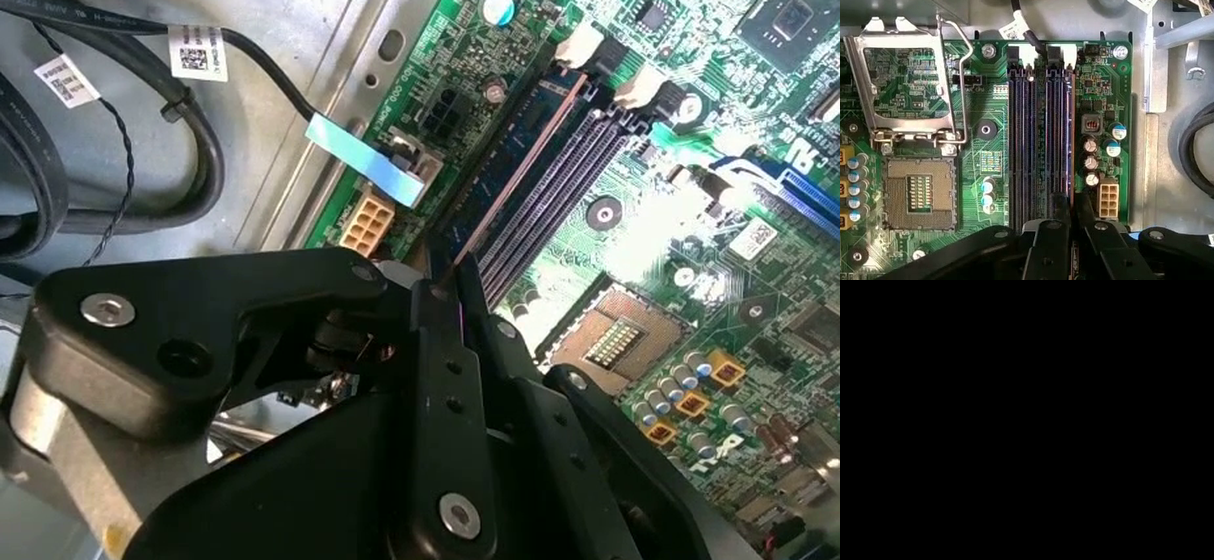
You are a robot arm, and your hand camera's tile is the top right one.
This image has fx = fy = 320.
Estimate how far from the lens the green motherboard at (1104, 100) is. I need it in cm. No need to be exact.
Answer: Looks like 18 centimetres.
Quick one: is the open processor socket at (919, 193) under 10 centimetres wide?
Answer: yes
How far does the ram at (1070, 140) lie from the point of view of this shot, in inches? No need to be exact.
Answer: It's roughly 6 inches from the lens.
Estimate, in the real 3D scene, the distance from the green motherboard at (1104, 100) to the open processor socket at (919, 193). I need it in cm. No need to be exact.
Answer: Close to 12 centimetres.
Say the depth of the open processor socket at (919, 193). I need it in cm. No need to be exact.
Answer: 18 centimetres.
